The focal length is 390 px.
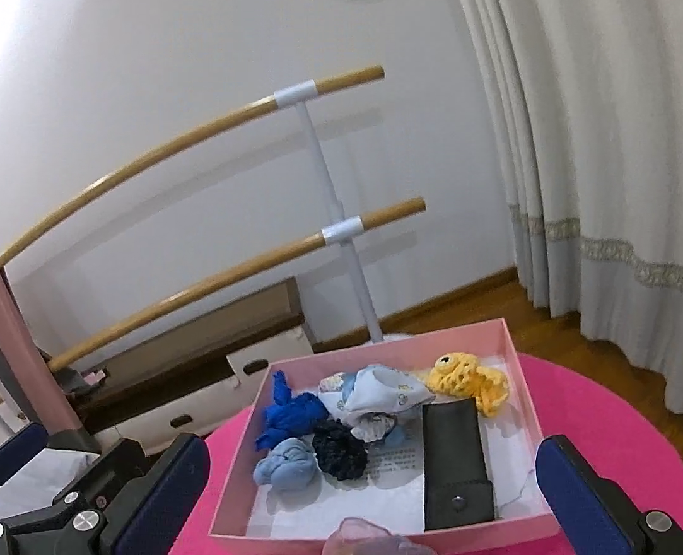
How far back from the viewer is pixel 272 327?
1.365 m

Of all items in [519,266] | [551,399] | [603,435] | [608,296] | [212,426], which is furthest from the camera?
[519,266]

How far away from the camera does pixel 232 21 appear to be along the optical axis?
1247 millimetres

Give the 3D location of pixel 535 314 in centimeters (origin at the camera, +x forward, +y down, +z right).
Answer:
(162.8, 15.2, 88.7)

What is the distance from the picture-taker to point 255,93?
1383 mm

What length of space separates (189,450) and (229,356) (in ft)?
4.421

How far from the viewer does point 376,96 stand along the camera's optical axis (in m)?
1.488

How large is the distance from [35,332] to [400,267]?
1861 millimetres

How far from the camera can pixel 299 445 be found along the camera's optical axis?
0.363 metres

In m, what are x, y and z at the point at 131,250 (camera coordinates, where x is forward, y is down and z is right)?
(1.495, -0.141, -0.897)

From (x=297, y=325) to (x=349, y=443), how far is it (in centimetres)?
104.3

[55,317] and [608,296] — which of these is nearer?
[608,296]

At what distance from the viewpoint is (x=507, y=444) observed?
0.315 meters

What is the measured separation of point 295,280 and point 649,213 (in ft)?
4.419

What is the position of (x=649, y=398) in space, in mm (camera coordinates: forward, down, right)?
(973, 381, 1052)

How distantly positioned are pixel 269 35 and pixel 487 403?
1.506 metres

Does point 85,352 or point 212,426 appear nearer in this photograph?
point 85,352

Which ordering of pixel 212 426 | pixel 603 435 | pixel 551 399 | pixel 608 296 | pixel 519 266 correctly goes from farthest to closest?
pixel 519 266 > pixel 212 426 > pixel 608 296 > pixel 551 399 > pixel 603 435

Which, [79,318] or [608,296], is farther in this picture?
[79,318]

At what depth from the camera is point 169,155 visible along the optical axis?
45.17 inches

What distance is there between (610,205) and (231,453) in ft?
4.048

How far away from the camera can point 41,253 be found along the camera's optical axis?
1394 millimetres

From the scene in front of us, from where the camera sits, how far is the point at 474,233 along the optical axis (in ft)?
5.931
